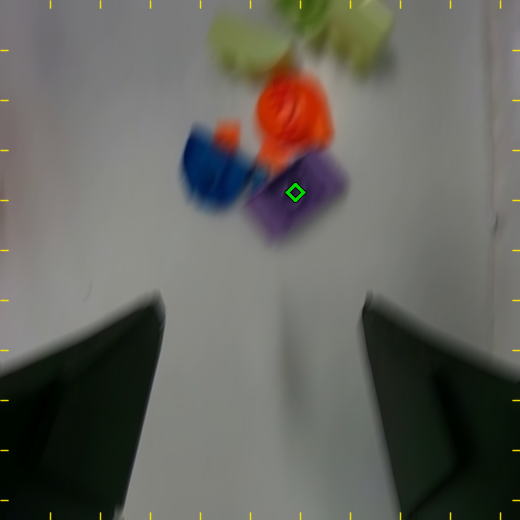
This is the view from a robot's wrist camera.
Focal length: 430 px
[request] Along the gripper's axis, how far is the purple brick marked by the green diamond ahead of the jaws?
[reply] 11.7 centimeters
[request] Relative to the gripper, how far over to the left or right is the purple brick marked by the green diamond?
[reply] 1.7 centimeters right
